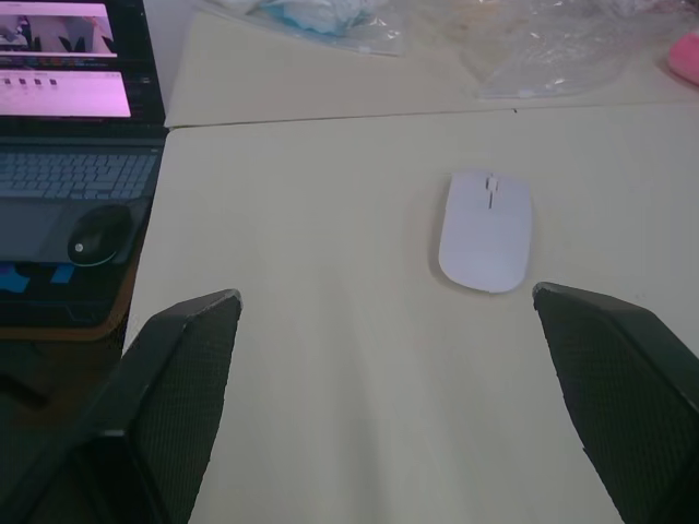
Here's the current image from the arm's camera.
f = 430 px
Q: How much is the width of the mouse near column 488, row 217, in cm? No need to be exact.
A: Somewhere near 6 cm.
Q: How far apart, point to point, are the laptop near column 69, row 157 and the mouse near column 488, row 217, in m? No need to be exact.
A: Roughly 0.63 m in a straight line.
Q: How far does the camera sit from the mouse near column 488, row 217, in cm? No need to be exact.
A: It's 29 cm away.
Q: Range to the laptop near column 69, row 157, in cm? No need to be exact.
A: Estimated at 64 cm.
